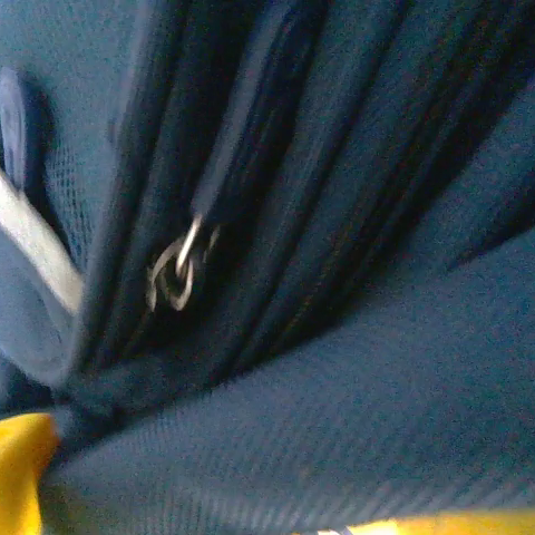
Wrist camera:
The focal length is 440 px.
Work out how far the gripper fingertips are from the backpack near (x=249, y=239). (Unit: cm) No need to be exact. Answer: About 4 centimeters.
